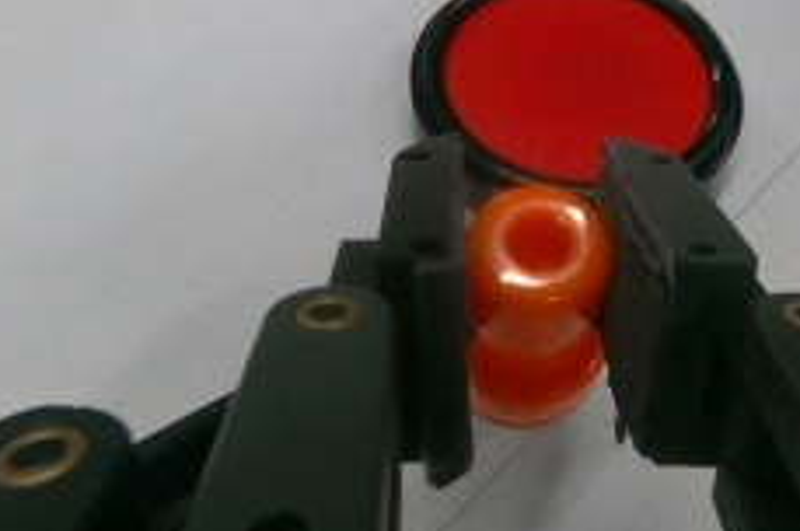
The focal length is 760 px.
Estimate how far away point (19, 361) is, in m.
0.132
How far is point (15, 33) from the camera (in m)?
0.170
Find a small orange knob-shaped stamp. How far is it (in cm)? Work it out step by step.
Position in the image: (536, 232)
Edges: (539, 186), (539, 424)
Span in the image = 424 − 186 = 238 px
Physical span ≈ 3.3 cm
Depth = focal length × physical span / span in the image = 760 × 3.3 / 238 = 10.5 cm
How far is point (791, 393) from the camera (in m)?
0.067
